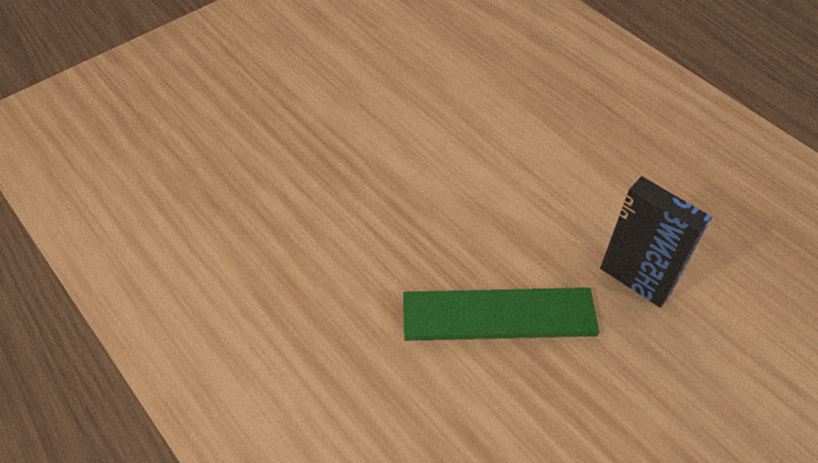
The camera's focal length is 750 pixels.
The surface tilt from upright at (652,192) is 90°.
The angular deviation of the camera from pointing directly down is 36°.
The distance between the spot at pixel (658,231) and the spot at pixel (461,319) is 119 millimeters.
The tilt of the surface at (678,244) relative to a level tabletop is 90°.
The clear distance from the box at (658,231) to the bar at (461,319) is 18 millimeters.
